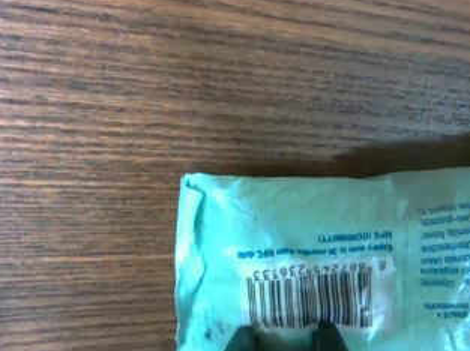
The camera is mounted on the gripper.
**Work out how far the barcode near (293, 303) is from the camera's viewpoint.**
The barcode near (293, 303) sits about 3.6 inches away.

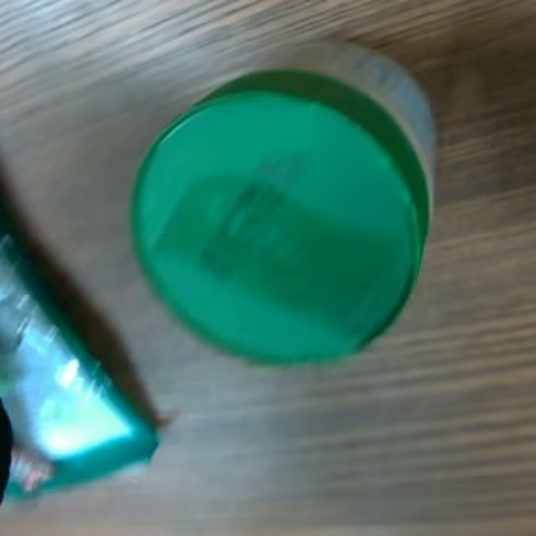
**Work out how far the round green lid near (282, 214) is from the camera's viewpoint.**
The round green lid near (282, 214) sits about 5.1 inches away.

